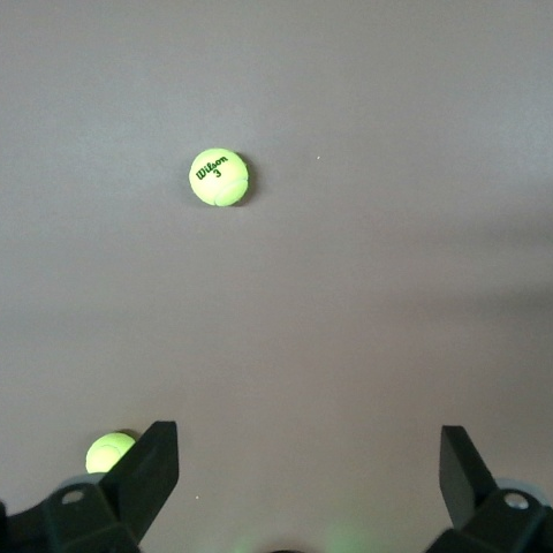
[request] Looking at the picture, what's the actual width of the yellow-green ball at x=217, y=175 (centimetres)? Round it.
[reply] About 7 centimetres across.
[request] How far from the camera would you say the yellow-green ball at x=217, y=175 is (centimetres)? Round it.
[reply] Approximately 52 centimetres.
